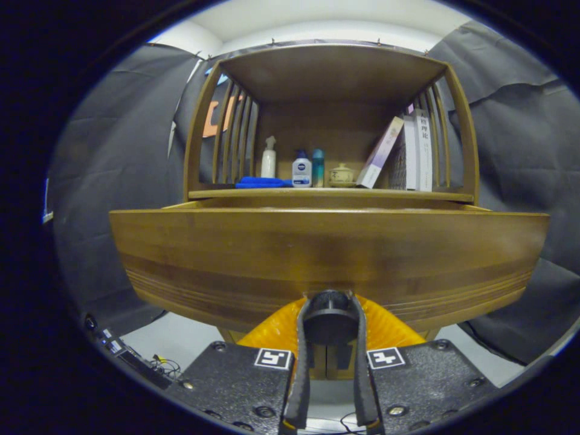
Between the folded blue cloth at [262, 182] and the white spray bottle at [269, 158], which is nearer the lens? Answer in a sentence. Of the white spray bottle at [269, 158] and the folded blue cloth at [262, 182], the one in front from the camera's view is the folded blue cloth.
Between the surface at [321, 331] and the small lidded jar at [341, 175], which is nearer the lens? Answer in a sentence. Of the small lidded jar at [341, 175] and the surface at [321, 331], the one in front from the camera's view is the surface at [321, 331].
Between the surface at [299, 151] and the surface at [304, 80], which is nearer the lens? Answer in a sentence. Of the surface at [304, 80] and the surface at [299, 151], the one in front from the camera's view is the surface at [304, 80].
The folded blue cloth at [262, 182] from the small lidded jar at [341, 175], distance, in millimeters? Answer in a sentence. The small lidded jar at [341, 175] lies at a distance from the folded blue cloth at [262, 182] of about 221 millimeters.
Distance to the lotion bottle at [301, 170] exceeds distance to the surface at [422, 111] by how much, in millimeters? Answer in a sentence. Relative to the surface at [422, 111], the lotion bottle at [301, 170] is further back by 232 millimeters.
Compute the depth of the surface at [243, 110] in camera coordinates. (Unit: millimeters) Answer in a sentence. Along the camera's viewing axis, the surface at [243, 110] is 492 millimeters out.
